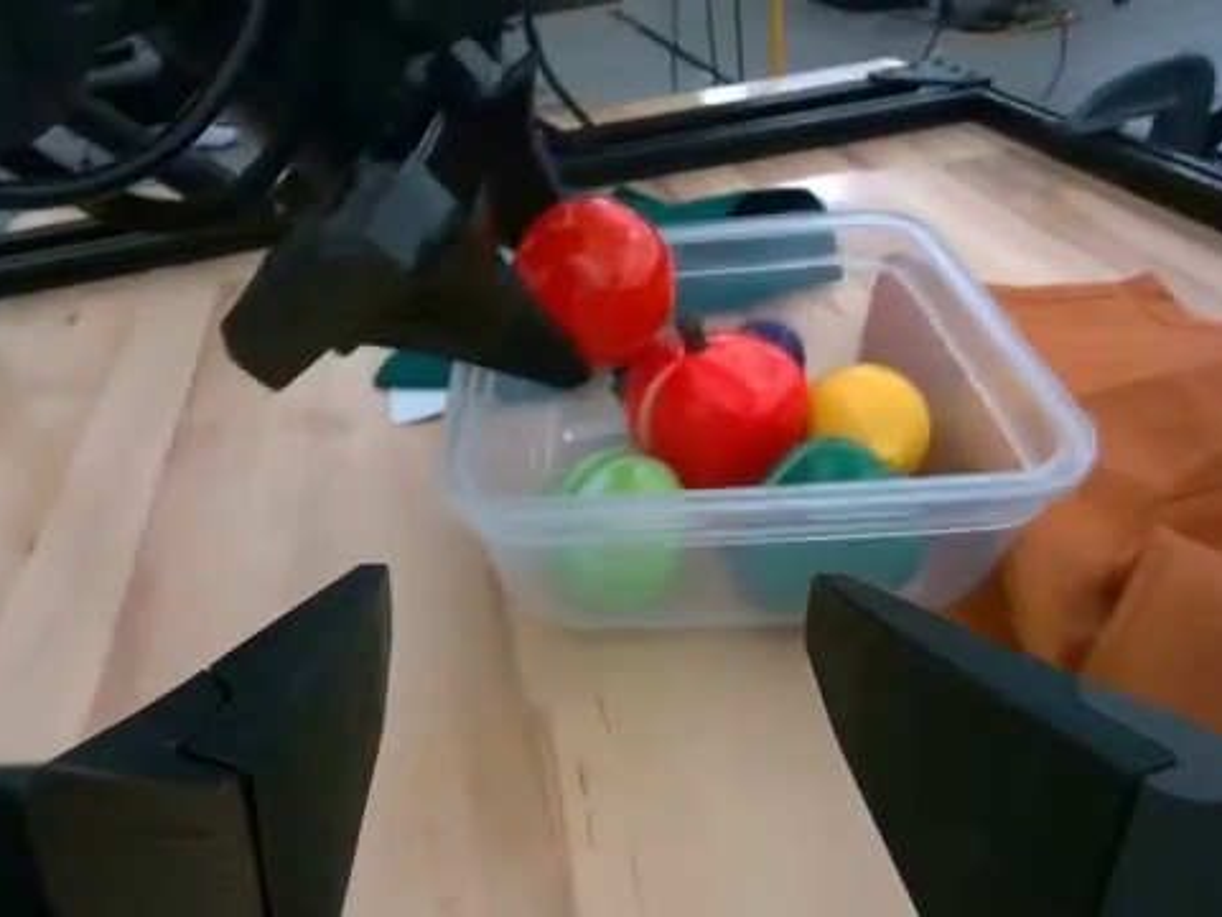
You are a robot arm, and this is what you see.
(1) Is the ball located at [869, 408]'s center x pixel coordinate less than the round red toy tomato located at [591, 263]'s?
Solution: no
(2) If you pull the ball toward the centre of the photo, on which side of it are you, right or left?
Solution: left
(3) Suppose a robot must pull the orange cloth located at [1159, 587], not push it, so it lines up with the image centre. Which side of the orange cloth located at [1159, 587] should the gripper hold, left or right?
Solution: left
